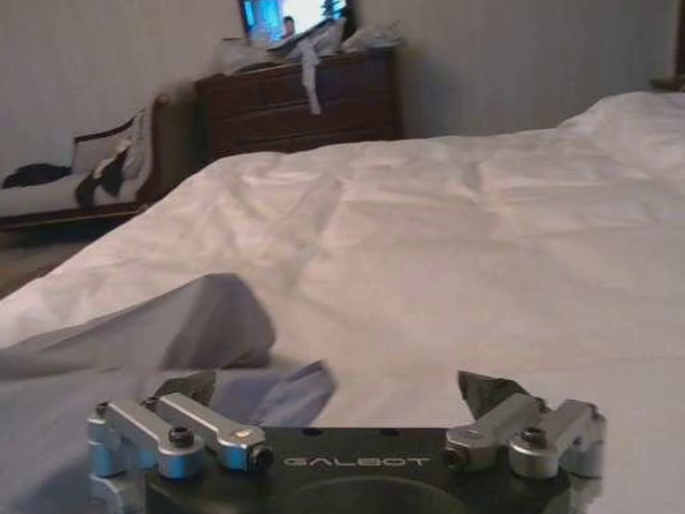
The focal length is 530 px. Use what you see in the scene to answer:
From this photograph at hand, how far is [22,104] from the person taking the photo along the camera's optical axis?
3769 mm

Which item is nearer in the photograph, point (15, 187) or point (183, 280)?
point (183, 280)

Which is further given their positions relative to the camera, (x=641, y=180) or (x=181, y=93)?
(x=181, y=93)

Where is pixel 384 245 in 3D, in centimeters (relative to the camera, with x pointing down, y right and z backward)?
(-1.6, 5.8, -75.9)

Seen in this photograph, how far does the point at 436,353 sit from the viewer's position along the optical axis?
0.519m

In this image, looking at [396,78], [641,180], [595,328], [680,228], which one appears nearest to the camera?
[595,328]

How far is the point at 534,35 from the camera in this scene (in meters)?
3.216

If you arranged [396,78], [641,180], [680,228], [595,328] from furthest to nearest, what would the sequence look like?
[396,78]
[641,180]
[680,228]
[595,328]

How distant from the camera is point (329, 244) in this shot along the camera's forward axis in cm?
82.0

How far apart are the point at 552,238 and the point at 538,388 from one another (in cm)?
32.3

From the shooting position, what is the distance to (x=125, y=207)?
10.253 ft

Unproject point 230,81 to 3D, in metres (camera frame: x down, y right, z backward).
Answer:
(-1.024, -0.654, -3.047)

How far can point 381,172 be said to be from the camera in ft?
3.984

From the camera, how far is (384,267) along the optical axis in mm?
696

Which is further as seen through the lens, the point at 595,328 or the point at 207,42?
the point at 207,42

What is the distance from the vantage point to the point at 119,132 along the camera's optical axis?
371.3cm

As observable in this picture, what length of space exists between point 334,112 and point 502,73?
1.115m

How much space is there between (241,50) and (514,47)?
5.395 feet

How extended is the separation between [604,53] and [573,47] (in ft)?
0.593

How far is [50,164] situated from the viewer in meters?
3.908

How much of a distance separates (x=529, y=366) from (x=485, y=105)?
3.200 m

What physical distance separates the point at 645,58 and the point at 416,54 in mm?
1331

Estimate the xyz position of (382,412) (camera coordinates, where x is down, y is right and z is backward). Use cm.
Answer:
(12.9, 3.3, -43.7)
